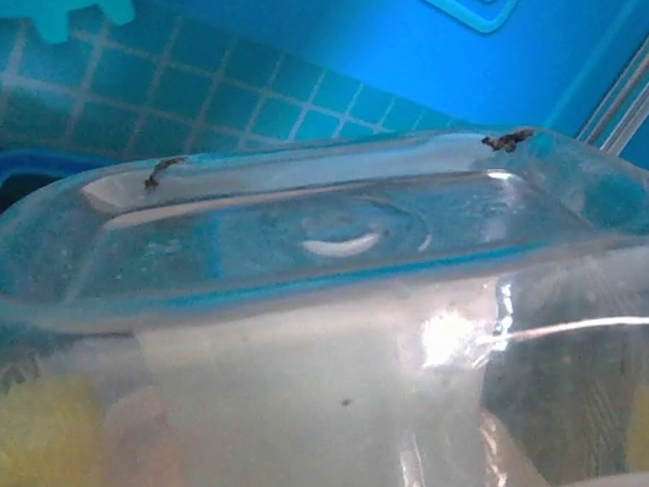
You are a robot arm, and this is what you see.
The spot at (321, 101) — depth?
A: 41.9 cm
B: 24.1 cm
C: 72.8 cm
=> A
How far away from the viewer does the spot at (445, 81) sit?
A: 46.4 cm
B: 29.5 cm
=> A
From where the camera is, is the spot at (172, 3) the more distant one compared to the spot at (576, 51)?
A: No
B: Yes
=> A
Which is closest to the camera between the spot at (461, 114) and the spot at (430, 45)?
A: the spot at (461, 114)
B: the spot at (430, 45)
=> B
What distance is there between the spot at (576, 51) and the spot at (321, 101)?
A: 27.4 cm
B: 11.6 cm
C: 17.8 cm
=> A
